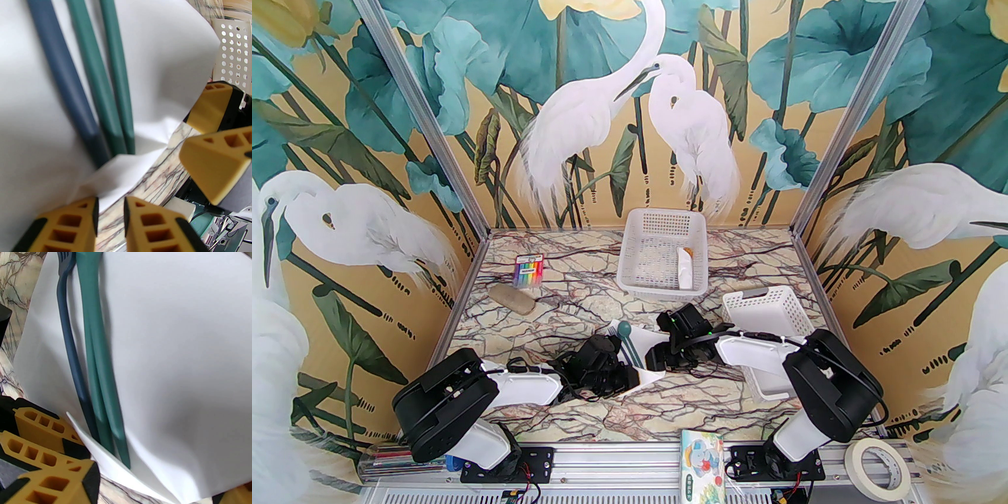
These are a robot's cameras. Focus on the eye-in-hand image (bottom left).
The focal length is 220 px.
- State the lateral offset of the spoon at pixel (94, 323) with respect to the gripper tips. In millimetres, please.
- Left by 34 mm.
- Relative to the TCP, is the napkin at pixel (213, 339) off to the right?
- Yes.
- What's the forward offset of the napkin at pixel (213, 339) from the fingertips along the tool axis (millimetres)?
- ~19 mm.
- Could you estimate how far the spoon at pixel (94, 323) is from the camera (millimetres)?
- ~110 mm.
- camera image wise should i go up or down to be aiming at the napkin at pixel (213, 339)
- Up.
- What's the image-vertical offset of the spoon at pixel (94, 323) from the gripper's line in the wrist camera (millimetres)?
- Up by 44 mm.
